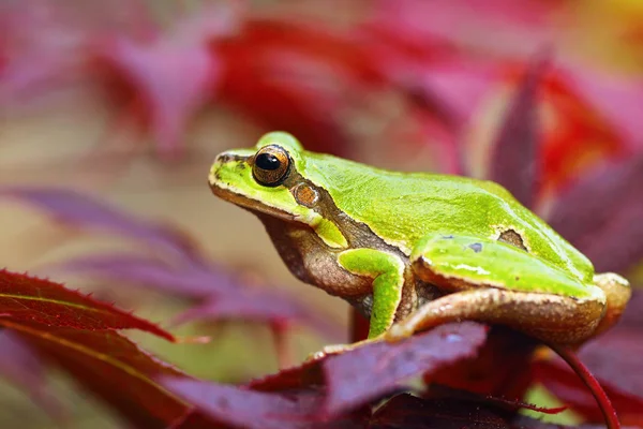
**Would the frog @ (x=417, y=247) make it through a 0.026 meters-wide passage? Answer yes or no.**
Yes.

**Give an estimate of the overall length of the frog @ (x=417, y=247). Give it in metres.**
0.038

